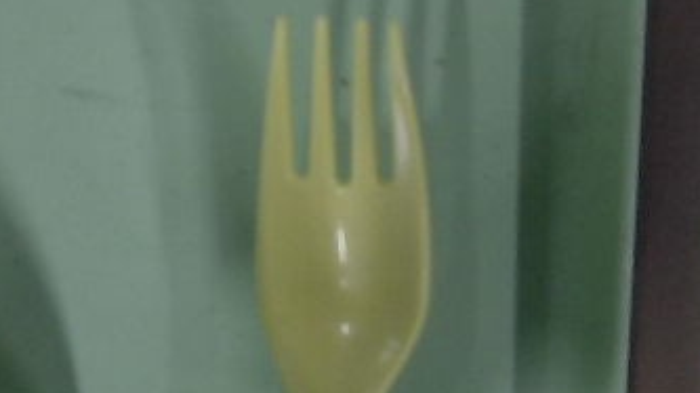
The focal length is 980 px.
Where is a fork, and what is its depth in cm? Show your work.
Position in the image: (343, 240)
Edges: (274, 352), (410, 352)
Span in pixels = 410 − 274 = 136 px
Physical span ≈ 2.1 cm
Distance from the camera = focal length × physical span / span in pixels = 980 × 2.1 / 136 = 15.1 cm
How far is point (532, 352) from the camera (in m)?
0.16
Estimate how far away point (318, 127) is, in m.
0.15
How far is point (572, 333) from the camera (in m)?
0.16
